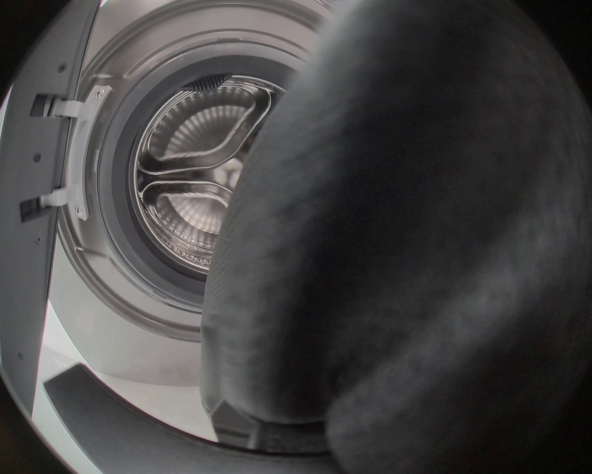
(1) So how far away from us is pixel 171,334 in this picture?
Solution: around 0.174m
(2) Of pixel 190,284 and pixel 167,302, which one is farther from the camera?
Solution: pixel 190,284
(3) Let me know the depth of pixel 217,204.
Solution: around 0.414m
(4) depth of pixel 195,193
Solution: around 0.376m
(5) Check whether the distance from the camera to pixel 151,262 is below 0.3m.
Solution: yes
